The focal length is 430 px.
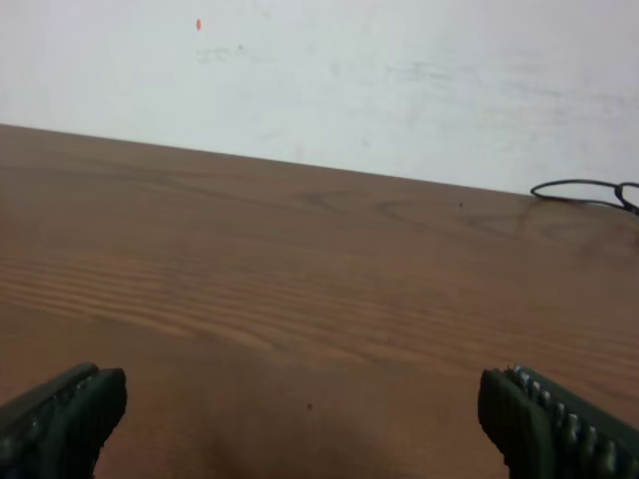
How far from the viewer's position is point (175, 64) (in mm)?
566

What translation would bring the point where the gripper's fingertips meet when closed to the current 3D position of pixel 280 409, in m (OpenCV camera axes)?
(-0.021, 0.075, 0.180)

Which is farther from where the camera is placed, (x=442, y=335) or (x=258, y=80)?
(x=258, y=80)

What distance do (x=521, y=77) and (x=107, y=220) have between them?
520mm

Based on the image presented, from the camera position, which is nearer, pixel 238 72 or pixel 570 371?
pixel 570 371

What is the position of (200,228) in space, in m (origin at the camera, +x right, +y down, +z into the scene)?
(-0.125, -0.012, 0.447)

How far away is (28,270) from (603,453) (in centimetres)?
41.4

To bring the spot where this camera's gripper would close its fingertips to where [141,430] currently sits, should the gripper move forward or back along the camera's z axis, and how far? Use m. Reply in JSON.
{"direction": "forward", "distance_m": 0.155}

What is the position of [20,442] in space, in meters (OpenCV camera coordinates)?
(-0.047, 0.032, 0.066)

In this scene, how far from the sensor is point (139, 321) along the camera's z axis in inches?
12.82

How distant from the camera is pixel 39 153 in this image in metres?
0.558

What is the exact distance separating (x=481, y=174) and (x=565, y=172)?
0.113 metres

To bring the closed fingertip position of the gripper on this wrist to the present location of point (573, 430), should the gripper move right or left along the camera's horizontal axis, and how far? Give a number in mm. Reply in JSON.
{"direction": "right", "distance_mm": 46}

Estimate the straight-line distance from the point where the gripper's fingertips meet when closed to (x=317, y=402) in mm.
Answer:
201

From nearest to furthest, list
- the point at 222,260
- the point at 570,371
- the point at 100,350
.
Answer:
1. the point at 100,350
2. the point at 570,371
3. the point at 222,260

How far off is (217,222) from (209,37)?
0.844 feet

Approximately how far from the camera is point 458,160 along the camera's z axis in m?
0.609

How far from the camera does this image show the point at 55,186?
0.487 m

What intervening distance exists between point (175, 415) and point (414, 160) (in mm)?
470

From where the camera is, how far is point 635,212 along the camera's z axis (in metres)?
0.592

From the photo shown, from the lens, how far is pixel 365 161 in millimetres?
618

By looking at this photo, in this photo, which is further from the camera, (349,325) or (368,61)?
(368,61)

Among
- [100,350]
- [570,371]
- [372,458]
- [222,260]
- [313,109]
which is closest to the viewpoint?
[372,458]

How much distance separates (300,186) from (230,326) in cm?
26.5

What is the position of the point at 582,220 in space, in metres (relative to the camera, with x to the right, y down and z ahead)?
(0.335, -0.025, 0.560)

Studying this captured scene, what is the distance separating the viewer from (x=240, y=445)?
251 millimetres

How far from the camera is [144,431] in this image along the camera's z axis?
0.250 m
